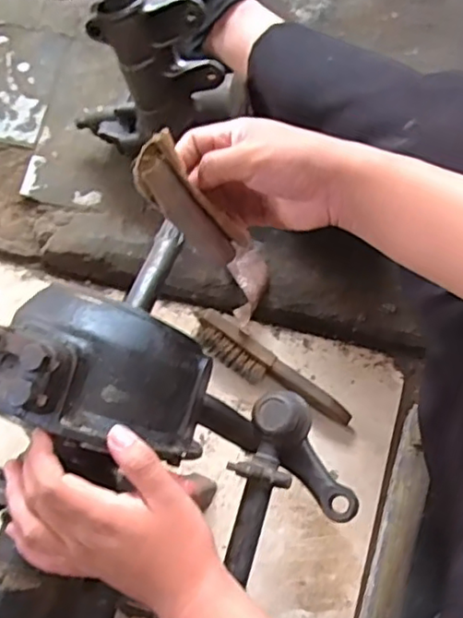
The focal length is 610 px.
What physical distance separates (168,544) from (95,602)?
0.15 metres

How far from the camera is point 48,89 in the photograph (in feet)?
3.07

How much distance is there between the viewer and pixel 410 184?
459 millimetres

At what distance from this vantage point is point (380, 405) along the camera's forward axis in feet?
2.63

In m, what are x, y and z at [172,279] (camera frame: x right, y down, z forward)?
(-0.079, -0.039, 0.855)

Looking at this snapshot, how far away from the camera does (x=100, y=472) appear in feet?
1.62

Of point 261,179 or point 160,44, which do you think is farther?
point 160,44

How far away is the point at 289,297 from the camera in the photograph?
2.686ft

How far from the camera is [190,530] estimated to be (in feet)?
1.41

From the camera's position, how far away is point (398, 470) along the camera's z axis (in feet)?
2.45

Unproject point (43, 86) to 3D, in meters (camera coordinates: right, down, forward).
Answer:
(-0.274, -0.325, 0.941)

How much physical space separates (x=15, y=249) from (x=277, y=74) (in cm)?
43.3

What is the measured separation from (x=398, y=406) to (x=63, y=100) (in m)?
0.65

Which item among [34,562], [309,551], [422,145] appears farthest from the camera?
[309,551]

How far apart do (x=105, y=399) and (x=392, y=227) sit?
0.25 metres

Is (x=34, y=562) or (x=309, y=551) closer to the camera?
(x=34, y=562)

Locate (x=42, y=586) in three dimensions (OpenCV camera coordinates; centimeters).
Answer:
(-14.3, 21.1, 46.6)

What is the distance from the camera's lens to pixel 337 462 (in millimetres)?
781

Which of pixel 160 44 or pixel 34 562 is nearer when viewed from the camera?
pixel 34 562

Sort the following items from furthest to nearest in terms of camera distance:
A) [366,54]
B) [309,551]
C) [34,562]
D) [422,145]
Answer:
[309,551]
[366,54]
[422,145]
[34,562]

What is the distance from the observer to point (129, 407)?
0.47 meters

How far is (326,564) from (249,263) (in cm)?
40.2

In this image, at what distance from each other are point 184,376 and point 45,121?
0.58m
